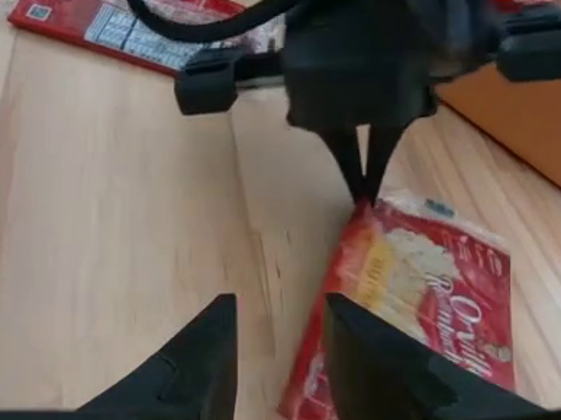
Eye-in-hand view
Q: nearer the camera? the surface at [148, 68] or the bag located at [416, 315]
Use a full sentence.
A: Measured from the camera, the closer of the surface at [148, 68] and the bag located at [416, 315] is the bag located at [416, 315].
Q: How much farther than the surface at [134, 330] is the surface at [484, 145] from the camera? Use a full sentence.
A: Depth-wise, the surface at [484, 145] exceeds the surface at [134, 330] by 0.181 m.
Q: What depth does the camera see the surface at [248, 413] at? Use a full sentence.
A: From where the picture was taken, the surface at [248, 413] is about 0.194 m away.
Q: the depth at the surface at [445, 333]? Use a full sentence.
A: The distance between the lens and the surface at [445, 333] is 0.240 m.
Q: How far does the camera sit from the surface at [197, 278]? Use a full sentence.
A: The depth at the surface at [197, 278] is 0.227 m.
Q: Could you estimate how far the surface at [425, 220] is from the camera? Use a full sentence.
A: The surface at [425, 220] has a depth from the camera of 0.291 m.
